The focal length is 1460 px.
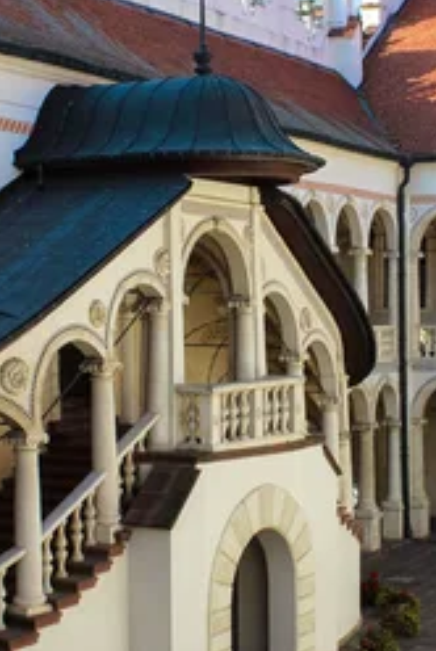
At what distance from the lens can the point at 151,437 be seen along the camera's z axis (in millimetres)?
17122

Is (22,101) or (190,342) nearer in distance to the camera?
(22,101)

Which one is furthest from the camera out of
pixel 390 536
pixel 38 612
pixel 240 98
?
pixel 390 536

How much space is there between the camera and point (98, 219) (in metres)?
16.1

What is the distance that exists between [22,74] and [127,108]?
1.37 metres

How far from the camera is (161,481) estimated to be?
16.4 metres

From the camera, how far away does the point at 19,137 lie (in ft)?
58.6

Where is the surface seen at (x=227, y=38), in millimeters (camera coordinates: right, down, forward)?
(175, -5459, 27777)

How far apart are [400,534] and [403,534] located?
59mm

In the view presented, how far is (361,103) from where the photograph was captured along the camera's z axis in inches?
1257

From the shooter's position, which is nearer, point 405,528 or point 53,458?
point 53,458

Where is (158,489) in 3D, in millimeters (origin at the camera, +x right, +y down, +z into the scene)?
(-658, 1829, 16341)

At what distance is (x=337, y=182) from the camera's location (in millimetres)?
27877

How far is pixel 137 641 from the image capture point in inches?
631

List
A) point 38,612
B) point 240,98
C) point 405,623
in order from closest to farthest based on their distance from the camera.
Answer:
point 38,612 → point 240,98 → point 405,623

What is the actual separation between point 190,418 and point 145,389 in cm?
73

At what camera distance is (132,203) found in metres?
16.3

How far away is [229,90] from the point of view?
57.6ft

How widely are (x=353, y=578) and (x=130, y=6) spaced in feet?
33.3

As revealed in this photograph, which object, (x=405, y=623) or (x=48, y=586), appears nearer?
(x=48, y=586)

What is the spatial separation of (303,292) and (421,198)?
11.2 metres

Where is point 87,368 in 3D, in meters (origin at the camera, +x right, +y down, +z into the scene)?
(-1.40, 0.47, 15.79)

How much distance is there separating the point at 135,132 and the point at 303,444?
177 inches
